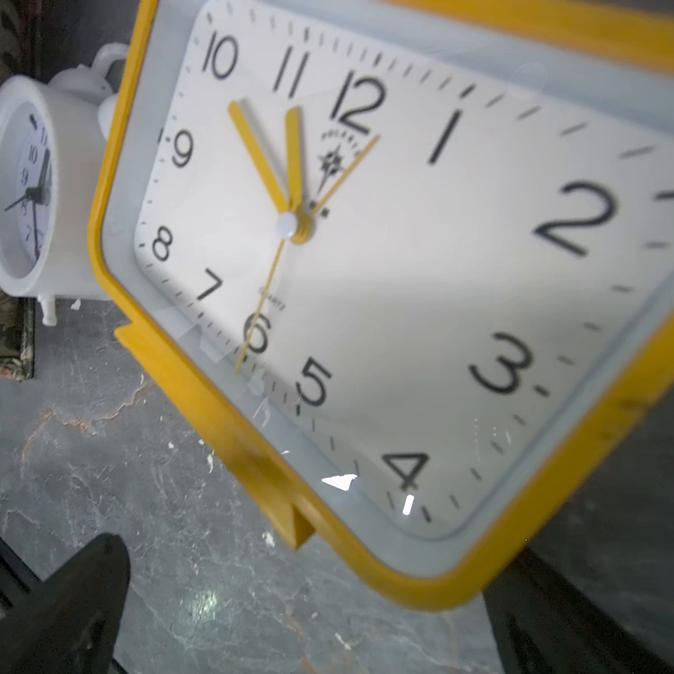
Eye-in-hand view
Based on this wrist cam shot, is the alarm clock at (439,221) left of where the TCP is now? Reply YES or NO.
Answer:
NO.
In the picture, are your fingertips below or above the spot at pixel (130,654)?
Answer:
Above.
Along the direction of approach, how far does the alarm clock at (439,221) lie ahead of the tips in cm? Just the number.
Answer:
1.9
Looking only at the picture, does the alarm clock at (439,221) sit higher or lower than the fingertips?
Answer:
Higher.
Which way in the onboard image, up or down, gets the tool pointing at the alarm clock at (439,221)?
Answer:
up
